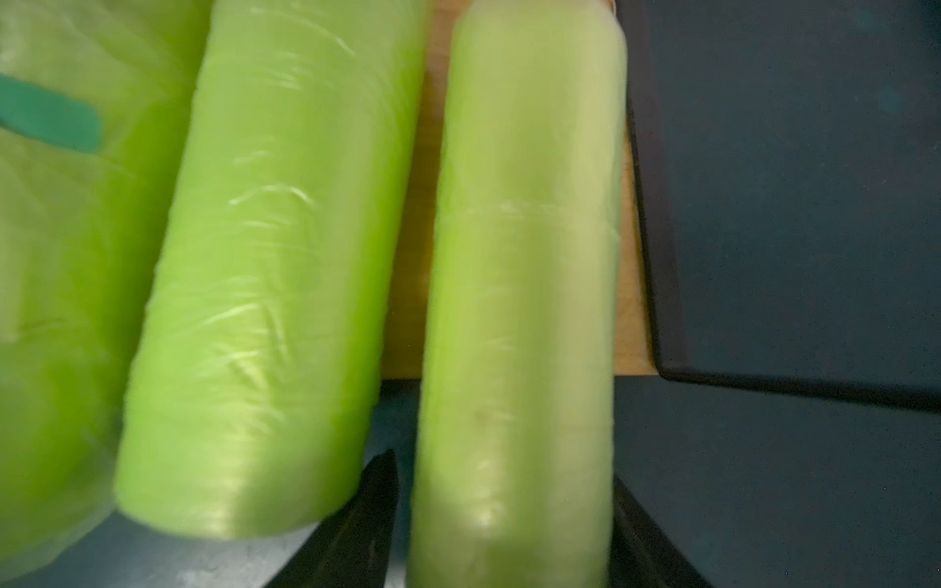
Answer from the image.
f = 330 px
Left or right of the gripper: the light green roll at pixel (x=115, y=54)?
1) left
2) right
1
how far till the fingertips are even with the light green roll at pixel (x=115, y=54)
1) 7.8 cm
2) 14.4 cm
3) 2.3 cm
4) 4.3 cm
3
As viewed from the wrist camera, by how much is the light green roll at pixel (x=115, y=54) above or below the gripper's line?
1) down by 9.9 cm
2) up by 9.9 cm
2
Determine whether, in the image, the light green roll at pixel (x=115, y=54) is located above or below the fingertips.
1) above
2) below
1
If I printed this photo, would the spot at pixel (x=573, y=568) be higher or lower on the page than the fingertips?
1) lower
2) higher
1
